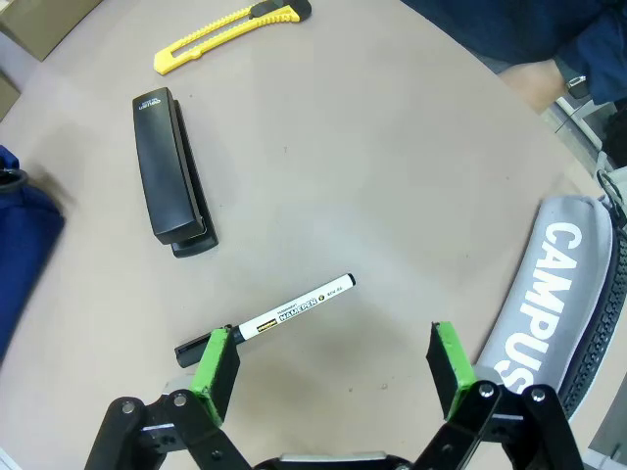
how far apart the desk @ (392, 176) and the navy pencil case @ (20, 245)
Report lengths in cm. 28.6
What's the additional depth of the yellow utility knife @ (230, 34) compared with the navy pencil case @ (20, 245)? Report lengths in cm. 7.5
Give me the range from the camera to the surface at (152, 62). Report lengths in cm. 25.6
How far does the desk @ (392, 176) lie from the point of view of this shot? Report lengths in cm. 27.0
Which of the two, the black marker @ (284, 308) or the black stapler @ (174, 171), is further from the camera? black marker
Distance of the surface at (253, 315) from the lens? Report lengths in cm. 24.5
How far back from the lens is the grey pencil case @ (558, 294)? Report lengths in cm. 24.2
